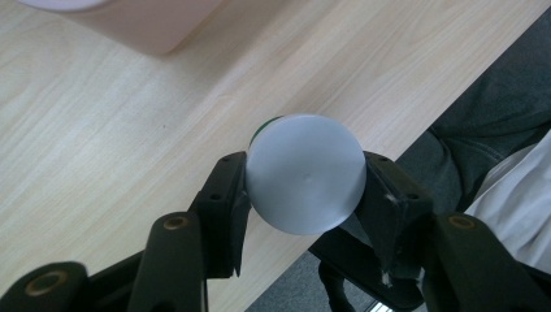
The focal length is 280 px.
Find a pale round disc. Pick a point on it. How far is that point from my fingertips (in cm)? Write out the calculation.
Where the fingertips would meet: pixel (299, 174), depth ≈ 11.4 cm
Pale round disc: pixel (304, 172), depth ≈ 9.1 cm
Ahead = object depth - fingertip depth = 9.1 - 11.4 = -2.3 cm
Right of the fingertips ≈ 0.0 cm
Down from the fingertips ≈ -0.2 cm
Total distance = sqrt(ahead^2 + right^2 + down^2) = sqrt((-2.3)^2 + 0.0^2 + (-0.2)^2) = 2.3 cm
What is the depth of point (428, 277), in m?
0.072
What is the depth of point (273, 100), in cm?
22.5
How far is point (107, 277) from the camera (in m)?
0.062
